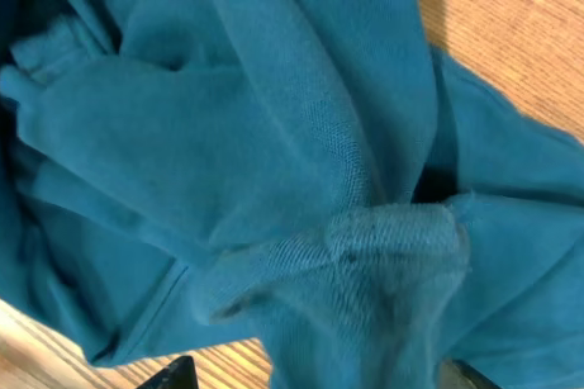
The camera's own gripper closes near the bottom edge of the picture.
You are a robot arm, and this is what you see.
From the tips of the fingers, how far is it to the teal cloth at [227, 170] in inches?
Roughly 4.8 inches.
